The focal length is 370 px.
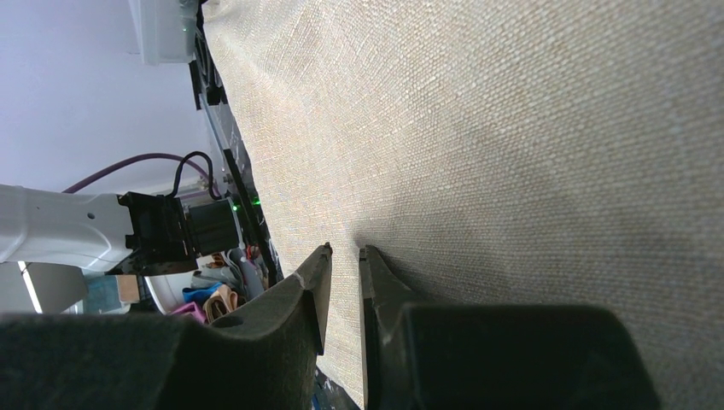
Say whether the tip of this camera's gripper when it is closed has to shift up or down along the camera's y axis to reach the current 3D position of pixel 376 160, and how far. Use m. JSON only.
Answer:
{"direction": "up", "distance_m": 0.034}

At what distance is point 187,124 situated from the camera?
656mm

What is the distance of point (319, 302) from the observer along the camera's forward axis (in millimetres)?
108

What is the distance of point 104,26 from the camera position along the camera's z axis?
0.484m

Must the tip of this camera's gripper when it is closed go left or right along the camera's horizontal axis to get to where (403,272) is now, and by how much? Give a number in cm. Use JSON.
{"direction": "right", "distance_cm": 2.2}

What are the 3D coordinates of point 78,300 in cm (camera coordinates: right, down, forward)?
(-74.0, 23.8, 95.4)

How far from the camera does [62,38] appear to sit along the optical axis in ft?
1.551

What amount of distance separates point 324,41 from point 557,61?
86 millimetres

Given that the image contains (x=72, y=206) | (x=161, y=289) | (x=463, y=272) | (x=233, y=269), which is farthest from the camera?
(x=161, y=289)

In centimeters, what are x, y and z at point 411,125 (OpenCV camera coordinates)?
(1.3, -2.2, 10.0)

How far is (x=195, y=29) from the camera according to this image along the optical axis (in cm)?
34.9

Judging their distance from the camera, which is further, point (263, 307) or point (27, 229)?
point (27, 229)

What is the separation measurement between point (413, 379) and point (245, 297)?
70.9 cm

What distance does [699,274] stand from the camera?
0.054m

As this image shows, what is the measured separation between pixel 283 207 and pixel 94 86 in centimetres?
51.1

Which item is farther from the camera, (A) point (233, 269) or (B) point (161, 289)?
(B) point (161, 289)

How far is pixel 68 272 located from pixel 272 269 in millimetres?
830

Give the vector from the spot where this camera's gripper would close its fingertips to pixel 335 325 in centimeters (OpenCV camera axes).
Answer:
(-0.6, 4.2, 4.0)

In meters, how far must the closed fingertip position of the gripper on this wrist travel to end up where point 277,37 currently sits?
0.093

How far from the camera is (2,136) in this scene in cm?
52.9

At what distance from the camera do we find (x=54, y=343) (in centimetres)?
3.2

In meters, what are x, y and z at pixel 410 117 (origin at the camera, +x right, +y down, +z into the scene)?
(0.013, -0.025, 0.100)

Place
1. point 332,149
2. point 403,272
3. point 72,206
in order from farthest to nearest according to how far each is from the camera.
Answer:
point 72,206 > point 332,149 > point 403,272

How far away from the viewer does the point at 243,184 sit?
0.454m

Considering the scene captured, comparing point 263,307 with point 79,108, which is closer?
point 263,307

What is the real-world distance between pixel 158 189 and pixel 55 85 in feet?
0.877

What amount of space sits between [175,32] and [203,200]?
196 millimetres
